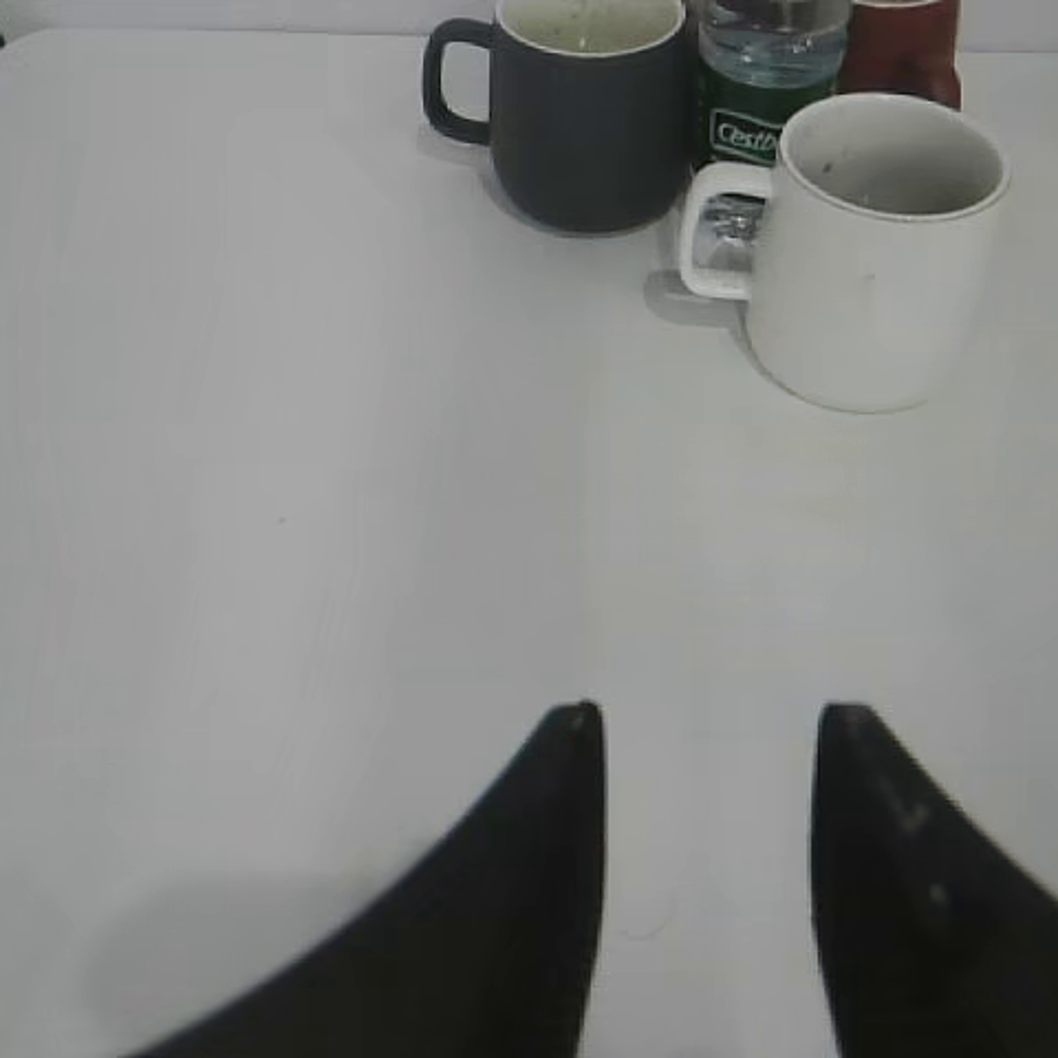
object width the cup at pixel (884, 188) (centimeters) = 11
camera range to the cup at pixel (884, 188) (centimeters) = 43
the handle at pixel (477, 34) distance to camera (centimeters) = 47
